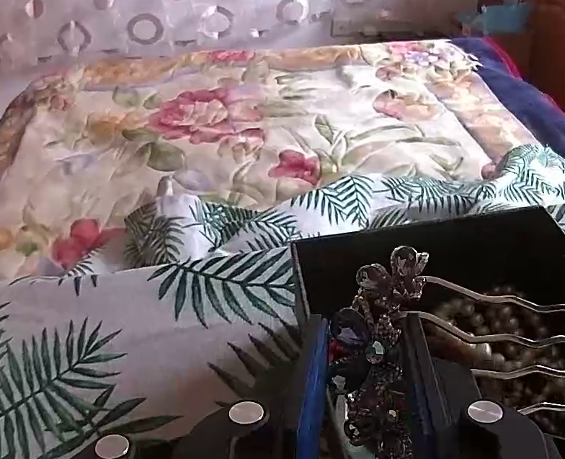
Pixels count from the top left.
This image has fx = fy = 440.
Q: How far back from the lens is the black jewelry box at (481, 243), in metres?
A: Estimated at 0.194 metres.
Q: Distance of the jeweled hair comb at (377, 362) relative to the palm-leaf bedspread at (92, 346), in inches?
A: I get 6.5 inches.
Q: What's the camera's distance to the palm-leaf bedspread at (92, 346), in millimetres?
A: It's about 219 millimetres away.
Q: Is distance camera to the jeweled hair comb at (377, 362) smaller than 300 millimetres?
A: Yep.
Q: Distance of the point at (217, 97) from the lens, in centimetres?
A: The point at (217, 97) sits about 104.3 centimetres away.
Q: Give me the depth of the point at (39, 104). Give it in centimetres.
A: Maybe 99.1 centimetres.
